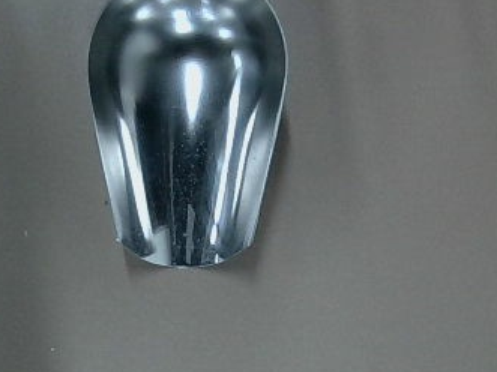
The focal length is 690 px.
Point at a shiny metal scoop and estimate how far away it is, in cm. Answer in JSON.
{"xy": [186, 59], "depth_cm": 33.1}
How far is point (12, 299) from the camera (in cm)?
37.0
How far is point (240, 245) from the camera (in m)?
0.349
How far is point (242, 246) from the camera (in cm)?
34.9
